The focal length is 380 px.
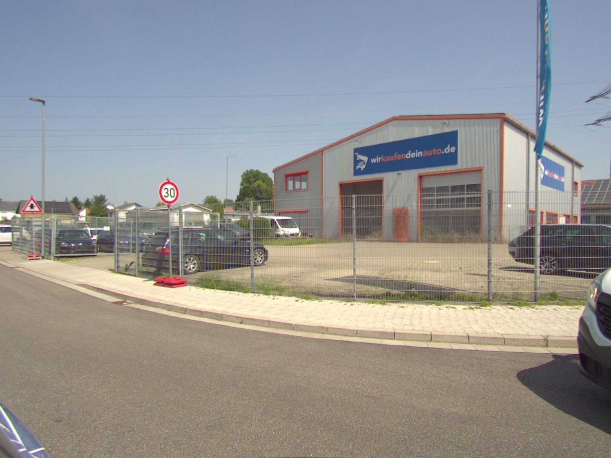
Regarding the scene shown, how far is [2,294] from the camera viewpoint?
9.51 meters

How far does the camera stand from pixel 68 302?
8.37 m

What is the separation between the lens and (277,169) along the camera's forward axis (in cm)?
3511

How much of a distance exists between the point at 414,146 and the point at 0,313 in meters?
23.3

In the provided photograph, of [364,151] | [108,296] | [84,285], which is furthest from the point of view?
[364,151]

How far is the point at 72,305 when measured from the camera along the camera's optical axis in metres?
8.10

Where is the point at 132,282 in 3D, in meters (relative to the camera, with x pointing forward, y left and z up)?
(10.70, 4.83, -1.45)

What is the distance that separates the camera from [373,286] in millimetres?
9111

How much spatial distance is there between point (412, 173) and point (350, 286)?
59.1ft

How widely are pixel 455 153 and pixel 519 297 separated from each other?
17452 mm

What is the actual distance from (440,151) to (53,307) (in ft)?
72.4

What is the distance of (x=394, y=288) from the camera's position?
8.82 metres

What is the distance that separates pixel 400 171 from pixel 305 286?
1858 cm

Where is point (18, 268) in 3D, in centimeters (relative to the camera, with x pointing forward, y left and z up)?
(1603, 1202, -160)

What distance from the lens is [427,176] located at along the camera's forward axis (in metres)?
24.9

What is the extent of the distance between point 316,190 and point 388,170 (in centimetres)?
700

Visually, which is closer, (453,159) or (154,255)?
(154,255)

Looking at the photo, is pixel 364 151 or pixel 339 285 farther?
pixel 364 151

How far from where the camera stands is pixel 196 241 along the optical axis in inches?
388

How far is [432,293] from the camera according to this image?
8.02 m

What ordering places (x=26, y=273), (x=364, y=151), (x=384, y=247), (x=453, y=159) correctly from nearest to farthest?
(x=384, y=247) < (x=26, y=273) < (x=453, y=159) < (x=364, y=151)

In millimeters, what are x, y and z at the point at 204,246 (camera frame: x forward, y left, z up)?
(9609, 2536, -431)

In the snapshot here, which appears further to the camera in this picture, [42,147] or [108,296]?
[42,147]
